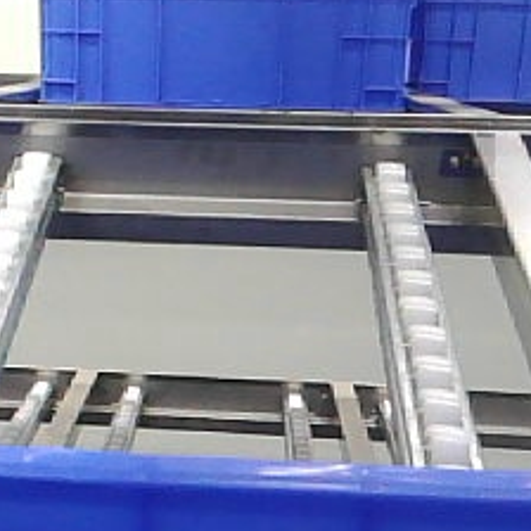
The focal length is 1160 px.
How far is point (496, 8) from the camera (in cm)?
164.9
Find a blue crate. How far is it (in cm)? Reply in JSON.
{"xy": [174, 34], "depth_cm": 137.1}
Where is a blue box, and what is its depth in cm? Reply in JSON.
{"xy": [494, 41], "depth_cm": 165.7}
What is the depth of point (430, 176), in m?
1.009
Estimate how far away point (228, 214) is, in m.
1.015
